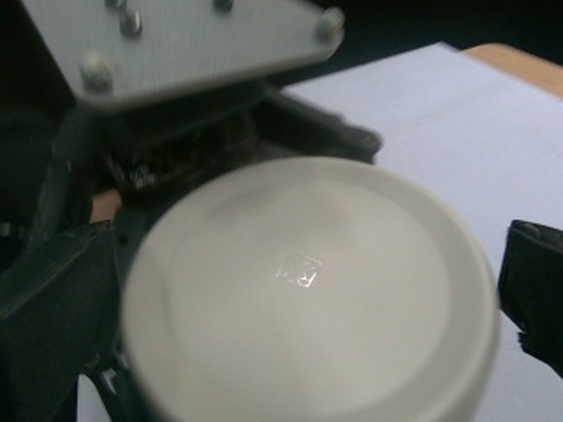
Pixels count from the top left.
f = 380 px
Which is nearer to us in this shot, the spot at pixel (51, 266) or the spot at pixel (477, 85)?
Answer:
The spot at pixel (51, 266)
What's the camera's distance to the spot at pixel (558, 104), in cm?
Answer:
About 40.4 centimeters
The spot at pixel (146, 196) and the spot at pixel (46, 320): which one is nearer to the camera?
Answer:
The spot at pixel (46, 320)
